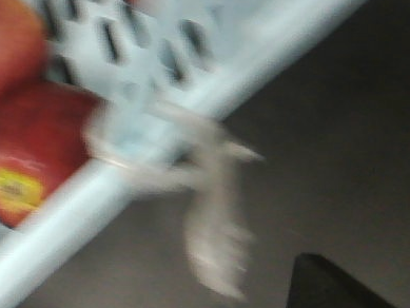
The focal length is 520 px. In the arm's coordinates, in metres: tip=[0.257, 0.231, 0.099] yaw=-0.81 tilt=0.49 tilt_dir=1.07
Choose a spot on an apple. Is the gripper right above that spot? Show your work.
Apple: at (33, 151)
Going straight down, the gripper lands at: (179, 243)
Offset right in the picture ≈ -0.068 m
Offset up in the picture ≈ 0.047 m
Picture right, in the arm's axes = (cos(yaw), sin(yaw)) = (cos(-0.81), sin(-0.81)) = (0.689, -0.724)
Picture up, in the arm's axes = (-sin(yaw), cos(yaw)) = (0.724, 0.689)
Move = offset right * picture right + offset up * picture up = -0.068 * (0.689, -0.724) + 0.047 * (0.724, 0.689) = (-0.013, 0.082) m
Goal = tip + move = (0.257, 0.231) + (-0.013, 0.082) = (0.244, 0.313) m
Length of the move = sqrt((-0.013)^2 + 0.082^2) = 0.083 m
Lined up (within 0.02 m)? 0.083 >= 0.02, so no
